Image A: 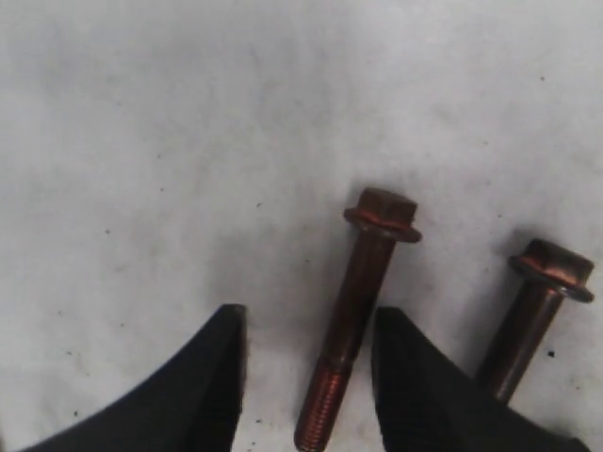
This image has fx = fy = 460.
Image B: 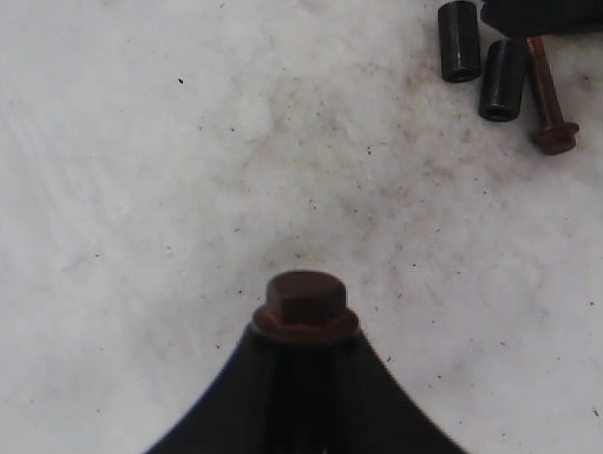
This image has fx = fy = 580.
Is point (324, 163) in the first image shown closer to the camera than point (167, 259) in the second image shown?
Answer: yes
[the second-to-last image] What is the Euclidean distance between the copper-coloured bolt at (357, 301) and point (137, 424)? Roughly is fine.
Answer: 0.07 m
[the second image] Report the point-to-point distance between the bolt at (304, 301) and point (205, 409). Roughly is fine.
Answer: 0.03 m
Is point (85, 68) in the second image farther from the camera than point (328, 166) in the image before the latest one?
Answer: yes
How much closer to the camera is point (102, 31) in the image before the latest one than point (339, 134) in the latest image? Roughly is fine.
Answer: 0.14 m
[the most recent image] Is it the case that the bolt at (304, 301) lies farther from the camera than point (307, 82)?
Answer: no
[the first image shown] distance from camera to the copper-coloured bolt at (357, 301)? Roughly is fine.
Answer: 0.12 m
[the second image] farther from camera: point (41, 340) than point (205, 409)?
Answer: yes
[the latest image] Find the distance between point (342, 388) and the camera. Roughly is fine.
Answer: 0.09 m
